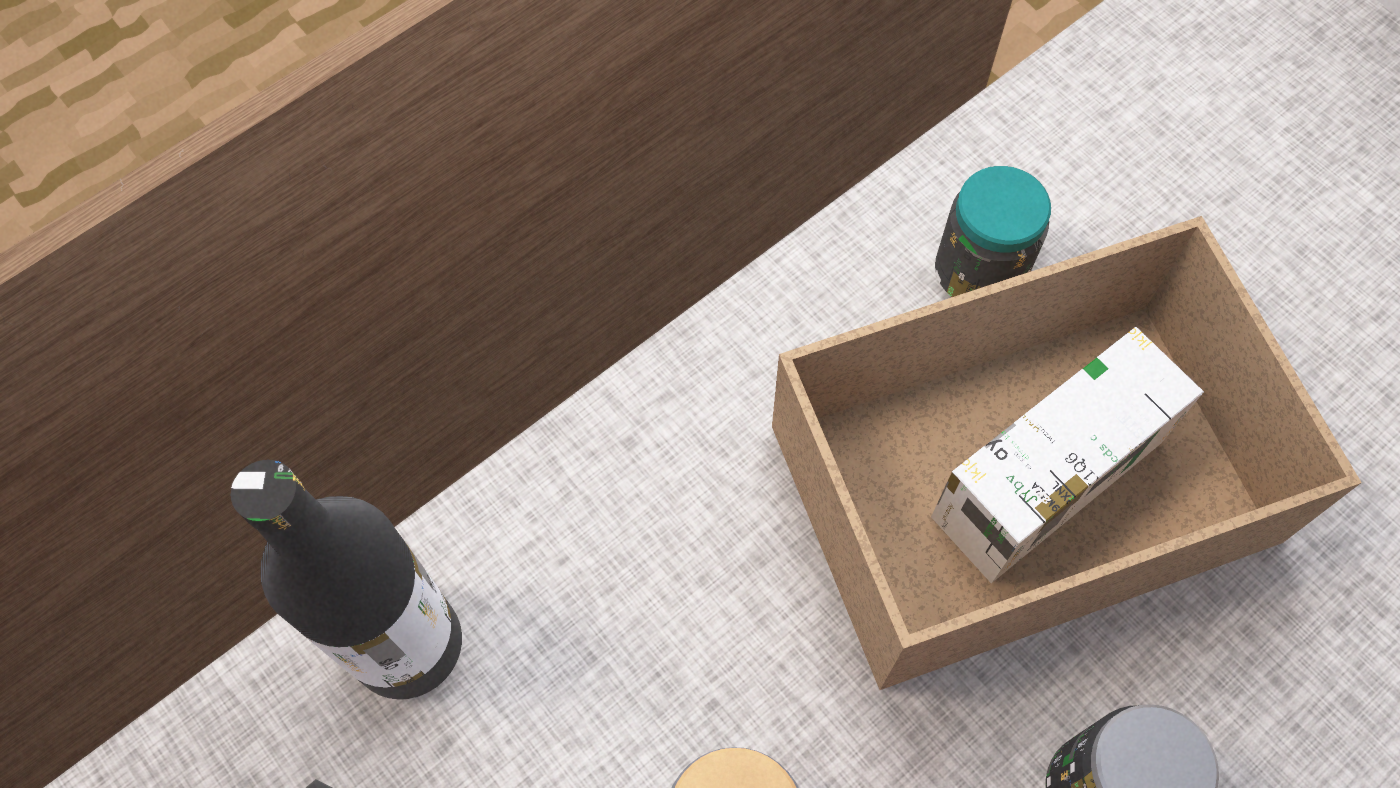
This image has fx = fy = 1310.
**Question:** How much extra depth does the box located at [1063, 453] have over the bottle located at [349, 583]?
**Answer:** 0.151 metres

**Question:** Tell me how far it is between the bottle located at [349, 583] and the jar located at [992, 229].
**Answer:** 0.486 metres

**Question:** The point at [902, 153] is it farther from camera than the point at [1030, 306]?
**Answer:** Yes

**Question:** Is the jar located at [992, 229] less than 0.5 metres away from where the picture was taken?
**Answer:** No

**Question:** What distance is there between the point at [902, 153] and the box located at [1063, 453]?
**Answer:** 0.314 metres

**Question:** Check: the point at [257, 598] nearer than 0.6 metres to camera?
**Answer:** No

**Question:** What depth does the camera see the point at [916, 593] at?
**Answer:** 0.883 metres

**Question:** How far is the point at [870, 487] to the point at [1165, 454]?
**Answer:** 0.211 metres

